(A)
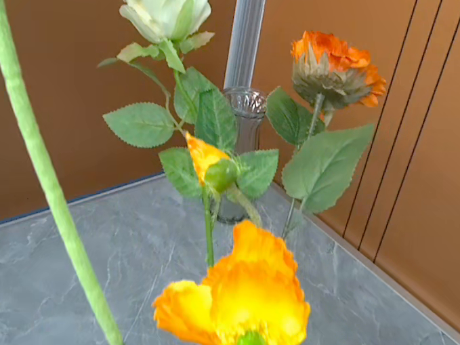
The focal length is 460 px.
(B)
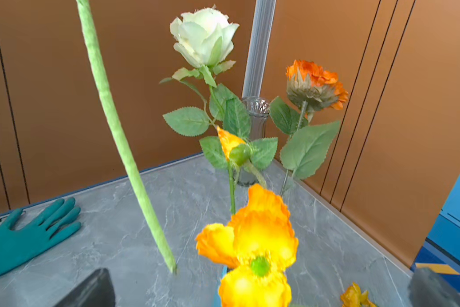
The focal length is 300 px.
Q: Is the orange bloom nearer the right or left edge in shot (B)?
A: right
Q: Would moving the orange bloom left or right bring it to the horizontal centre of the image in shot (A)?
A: left
